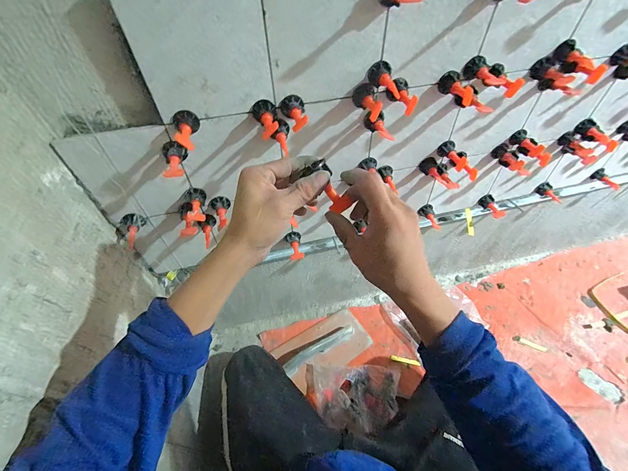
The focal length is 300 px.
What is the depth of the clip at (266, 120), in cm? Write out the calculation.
Endpoints: (258, 100), (274, 133)
Physical size ≈ 4.8 cm
Size in the image = sqrt((274 - 258)^2 + (133 - 100)^2) = 37 px
Depth = focal length * physical size / size in the image = 300 * 4.8 / 37 = 38.9 cm
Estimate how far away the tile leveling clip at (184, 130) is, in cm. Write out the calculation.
Endpoints: (187, 110), (188, 150)
Physical size ≈ 5.2 cm
Size in the image = sqrt((188 - 187)^2 + (150 - 110)^2) = 40 px
Depth = focal length * physical size / size in the image = 300 * 5.2 / 40 = 39.0 cm
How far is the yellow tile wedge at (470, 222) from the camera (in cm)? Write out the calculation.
Endpoints: (468, 208), (471, 236)
Physical size ≈ 6.6 cm
Size in the image = sqrt((471 - 468)^2 + (236 - 208)^2) = 28 px
Depth = focal length * physical size / size in the image = 300 * 6.6 / 28 = 70.7 cm
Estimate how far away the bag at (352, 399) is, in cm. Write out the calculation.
Endpoints: (307, 397), (396, 397)
Physical size ≈ 22.5 cm
Size in the image = 396 - 307 = 89 px
Depth = focal length * physical size / size in the image = 300 * 22.5 / 89 = 75.8 cm
